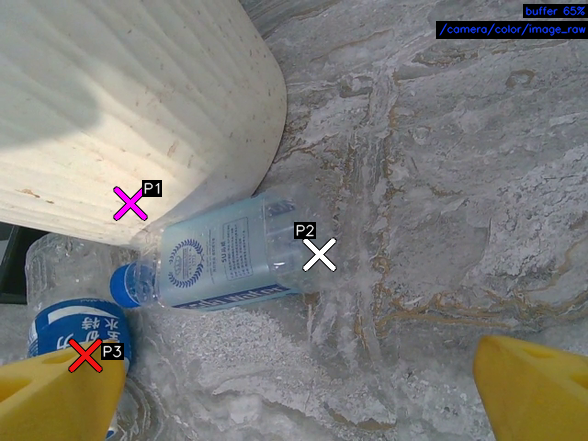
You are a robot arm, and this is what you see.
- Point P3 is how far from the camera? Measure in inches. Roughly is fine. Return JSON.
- {"estimate_in": 3}
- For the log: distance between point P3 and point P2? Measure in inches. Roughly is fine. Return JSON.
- {"estimate_in": 6}
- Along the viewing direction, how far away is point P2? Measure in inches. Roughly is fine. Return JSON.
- {"estimate_in": 8}
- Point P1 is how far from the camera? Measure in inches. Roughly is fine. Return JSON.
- {"estimate_in": 9}
